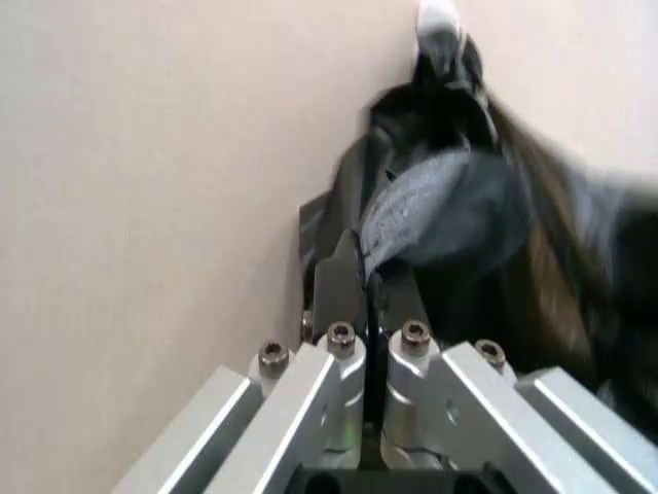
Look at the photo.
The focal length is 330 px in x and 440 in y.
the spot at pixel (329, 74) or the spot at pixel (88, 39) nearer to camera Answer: spot at pixel (88, 39)
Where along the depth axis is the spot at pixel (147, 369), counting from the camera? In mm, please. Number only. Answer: 241
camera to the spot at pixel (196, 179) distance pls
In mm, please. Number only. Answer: 241
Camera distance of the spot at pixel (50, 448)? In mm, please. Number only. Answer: 220
